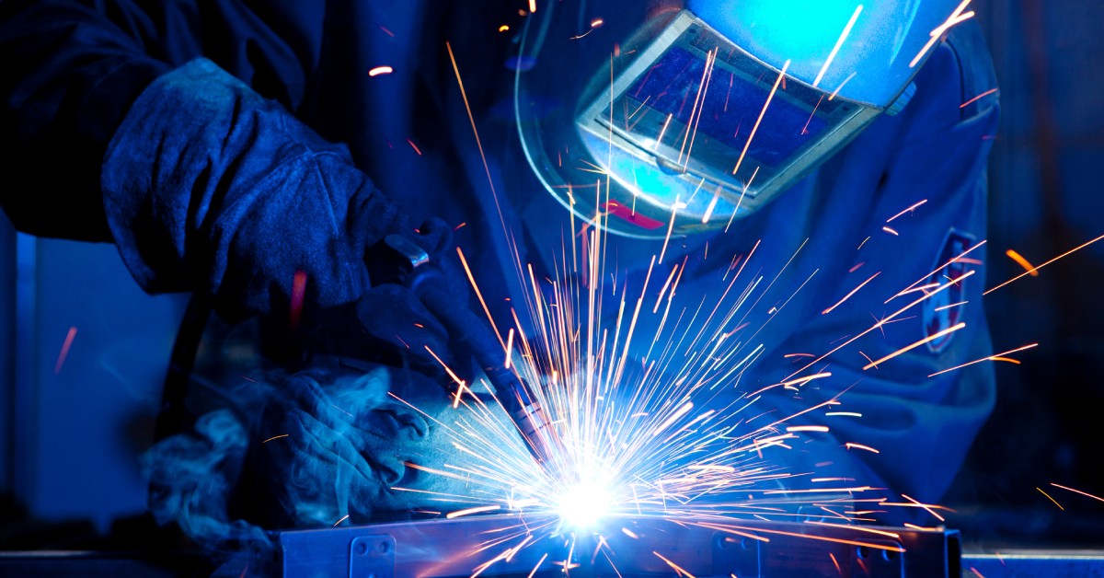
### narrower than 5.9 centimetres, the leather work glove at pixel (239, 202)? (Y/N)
N

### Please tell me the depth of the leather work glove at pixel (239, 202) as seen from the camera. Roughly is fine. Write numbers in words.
Fifty-six centimetres

